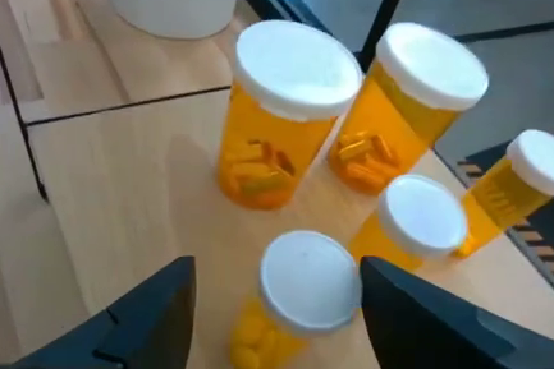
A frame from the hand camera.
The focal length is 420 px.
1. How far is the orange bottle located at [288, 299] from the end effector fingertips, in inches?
About 0.6 inches.
